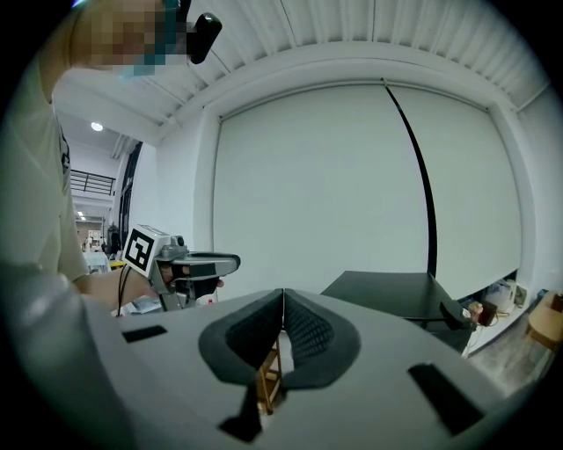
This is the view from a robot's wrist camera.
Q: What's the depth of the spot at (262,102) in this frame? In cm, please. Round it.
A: Roughly 106 centimetres.
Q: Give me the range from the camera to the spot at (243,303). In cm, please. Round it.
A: Maybe 8 centimetres.
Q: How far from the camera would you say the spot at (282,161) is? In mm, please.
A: Maybe 981 millimetres.
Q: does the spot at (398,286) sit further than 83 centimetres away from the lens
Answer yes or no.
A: No
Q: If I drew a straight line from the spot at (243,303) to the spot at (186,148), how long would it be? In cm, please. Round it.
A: Straight line: 170 centimetres.
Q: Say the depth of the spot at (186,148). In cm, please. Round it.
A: About 112 centimetres.
